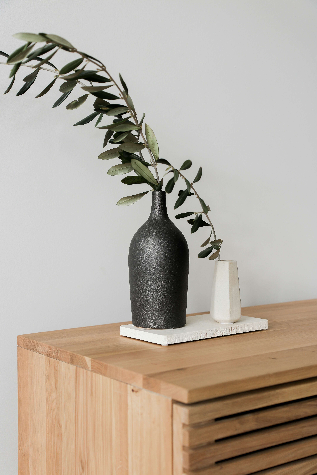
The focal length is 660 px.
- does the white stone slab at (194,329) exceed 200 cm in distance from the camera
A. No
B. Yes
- A
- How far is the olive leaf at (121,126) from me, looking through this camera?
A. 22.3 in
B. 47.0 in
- B
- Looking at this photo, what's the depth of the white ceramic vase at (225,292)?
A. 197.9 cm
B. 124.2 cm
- B
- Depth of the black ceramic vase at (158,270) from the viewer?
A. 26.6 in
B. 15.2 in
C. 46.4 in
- C
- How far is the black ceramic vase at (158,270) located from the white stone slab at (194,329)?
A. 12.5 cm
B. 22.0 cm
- A
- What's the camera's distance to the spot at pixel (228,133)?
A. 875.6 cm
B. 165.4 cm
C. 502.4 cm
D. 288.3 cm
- B
